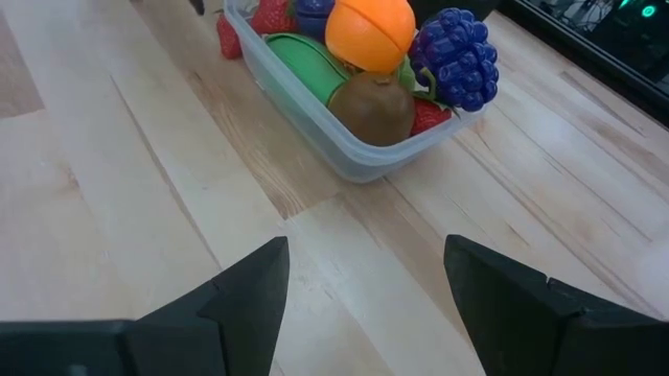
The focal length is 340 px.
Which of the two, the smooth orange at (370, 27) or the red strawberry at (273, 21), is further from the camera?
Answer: red strawberry
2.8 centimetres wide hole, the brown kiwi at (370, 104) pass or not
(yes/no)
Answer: no
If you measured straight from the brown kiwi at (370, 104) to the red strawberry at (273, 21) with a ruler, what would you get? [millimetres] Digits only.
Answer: 110
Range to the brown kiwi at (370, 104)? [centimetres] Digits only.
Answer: 18.5
